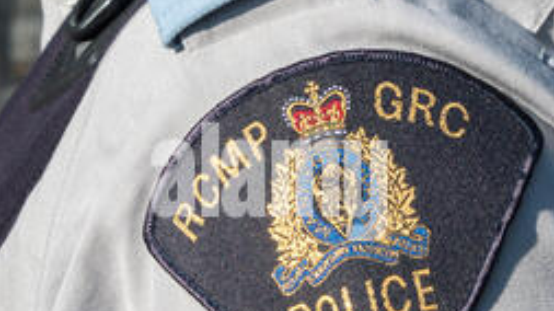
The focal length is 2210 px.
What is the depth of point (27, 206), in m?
0.684
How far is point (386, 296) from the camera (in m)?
0.580
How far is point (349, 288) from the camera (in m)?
0.582
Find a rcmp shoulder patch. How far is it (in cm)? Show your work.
Pixel: (342, 204)
Edge pixels: (163, 266), (539, 134)
Size in pixels = sqrt((539 - 163)^2 + (266 - 134)^2) = 398 px
Real size: about 10.7 cm
Depth = focal length * real size / size in pixels = 2210 * 10.7 / 398 = 59.4 cm
